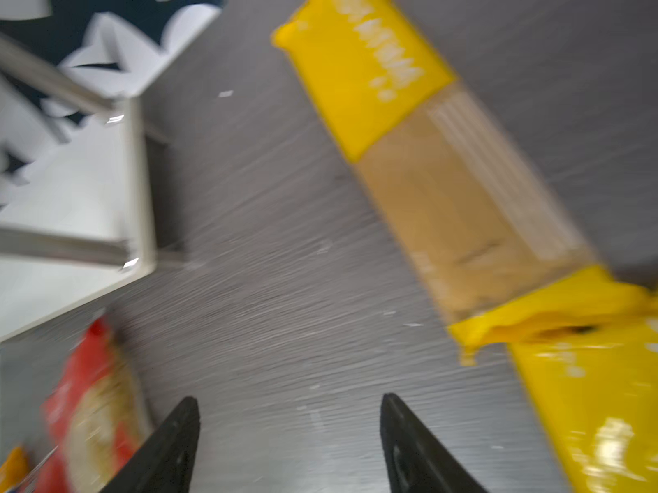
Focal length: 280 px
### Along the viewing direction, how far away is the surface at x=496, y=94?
21 centimetres.

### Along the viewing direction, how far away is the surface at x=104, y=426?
27 centimetres.

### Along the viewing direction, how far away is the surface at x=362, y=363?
22 centimetres.

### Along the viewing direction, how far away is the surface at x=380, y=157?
21 centimetres.

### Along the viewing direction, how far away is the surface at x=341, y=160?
25 centimetres.

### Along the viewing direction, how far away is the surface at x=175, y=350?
30 centimetres.

